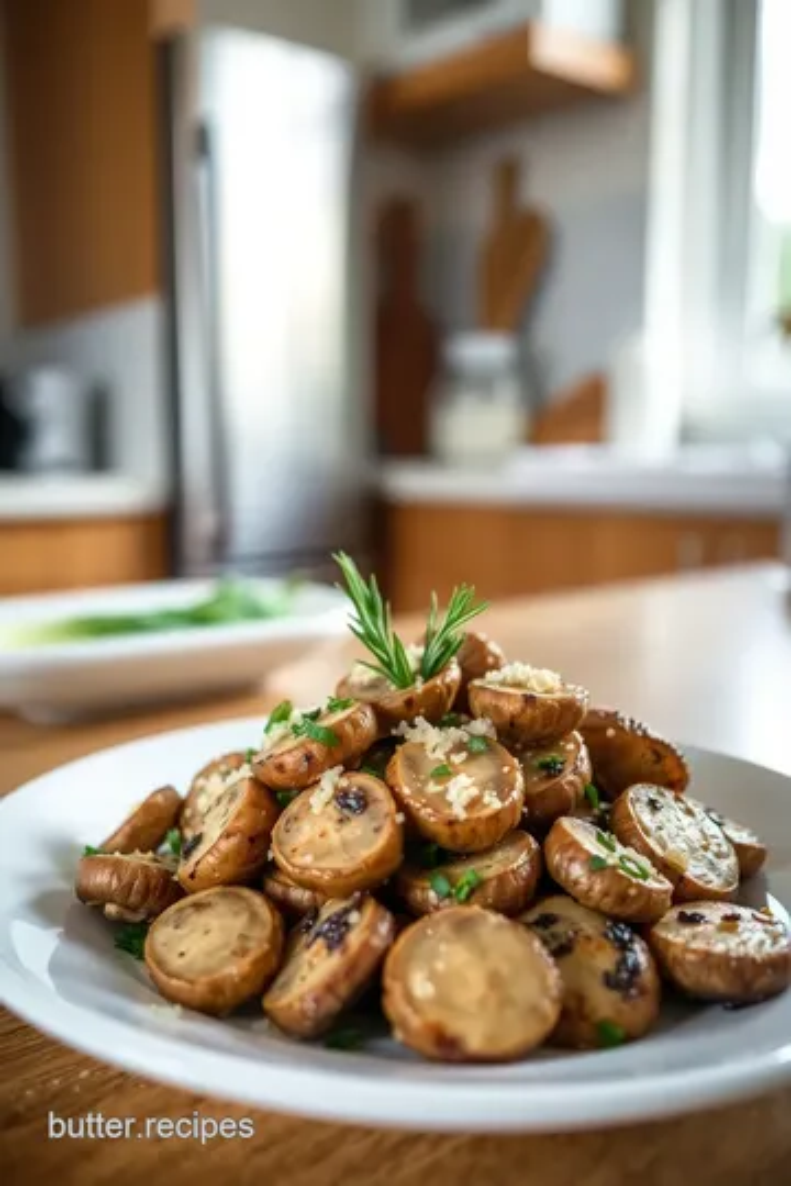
Q: Range to the wooden cutting board at pixel (403,332)?
A: roughly 2.93 m
Q: please estimate depth for the point at (400,308)
A: roughly 2.92 m
Q: How much distance lies between the wooden cutting board at pixel (403,332) and the point at (119,565), point to point?
A: roughly 0.79 m
Q: Can you estimate how far the point at (759,978) is from the point at (400,308)?
A: roughly 2.19 m
